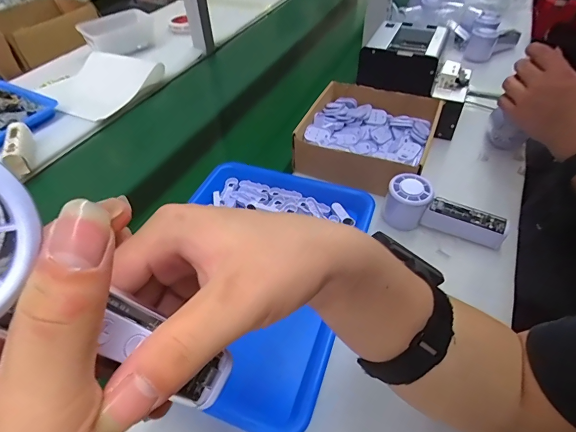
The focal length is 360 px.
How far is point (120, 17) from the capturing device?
96.0cm

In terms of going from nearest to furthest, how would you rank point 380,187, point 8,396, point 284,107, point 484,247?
point 8,396
point 484,247
point 380,187
point 284,107

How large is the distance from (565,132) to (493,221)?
16.2 centimetres

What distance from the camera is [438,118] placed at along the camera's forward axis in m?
0.615

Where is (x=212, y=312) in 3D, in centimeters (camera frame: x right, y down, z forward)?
(-3.0, 3.8, 14.1)

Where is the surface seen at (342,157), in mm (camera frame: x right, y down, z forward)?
(79, -85, 525)

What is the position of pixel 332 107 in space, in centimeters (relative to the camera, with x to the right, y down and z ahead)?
(7.8, -19.3, 64.0)

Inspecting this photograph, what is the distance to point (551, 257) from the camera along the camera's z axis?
53.3cm

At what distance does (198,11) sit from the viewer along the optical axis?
89.2 cm

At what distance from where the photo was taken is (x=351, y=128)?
2.058ft

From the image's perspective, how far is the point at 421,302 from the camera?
0.241m

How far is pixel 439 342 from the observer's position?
24.4 centimetres

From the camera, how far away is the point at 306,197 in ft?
1.754

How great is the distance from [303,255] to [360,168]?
0.374m

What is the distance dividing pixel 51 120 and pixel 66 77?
0.618ft

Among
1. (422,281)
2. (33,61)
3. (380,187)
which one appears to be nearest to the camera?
(422,281)

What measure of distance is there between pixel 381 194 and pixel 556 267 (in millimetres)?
270

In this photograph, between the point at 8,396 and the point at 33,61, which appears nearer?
the point at 8,396

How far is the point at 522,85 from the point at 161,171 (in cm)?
99.9

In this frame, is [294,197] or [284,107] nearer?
[294,197]

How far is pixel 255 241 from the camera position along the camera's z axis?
0.555 ft

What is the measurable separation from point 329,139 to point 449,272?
0.262m

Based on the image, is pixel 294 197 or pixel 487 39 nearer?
pixel 294 197
